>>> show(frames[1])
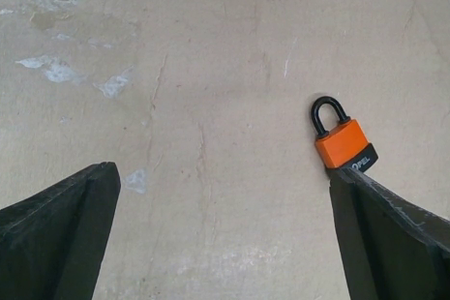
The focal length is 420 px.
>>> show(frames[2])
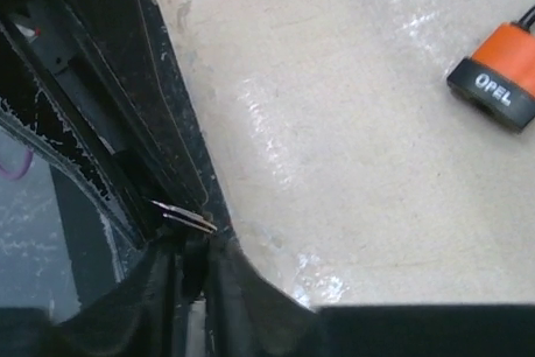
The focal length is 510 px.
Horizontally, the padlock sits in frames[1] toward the right.
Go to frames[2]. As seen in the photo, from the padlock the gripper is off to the left.
